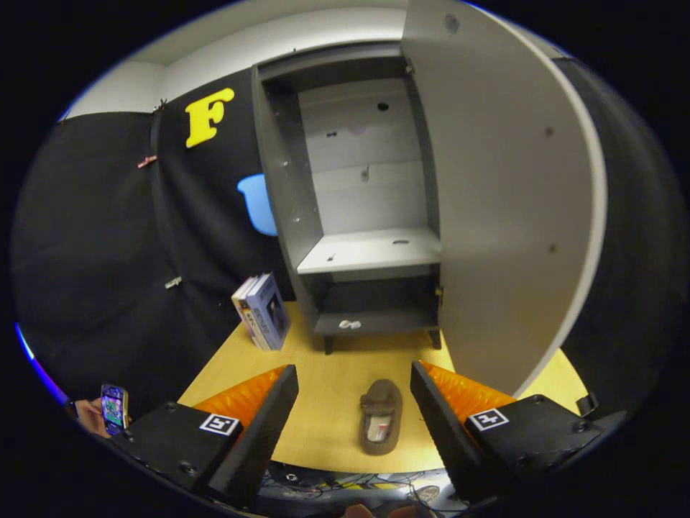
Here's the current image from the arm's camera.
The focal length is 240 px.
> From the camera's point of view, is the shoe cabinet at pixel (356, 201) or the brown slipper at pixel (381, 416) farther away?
shoe cabinet
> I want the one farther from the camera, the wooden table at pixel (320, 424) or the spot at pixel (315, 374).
spot at pixel (315, 374)
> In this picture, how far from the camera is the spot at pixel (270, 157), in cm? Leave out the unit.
42.4
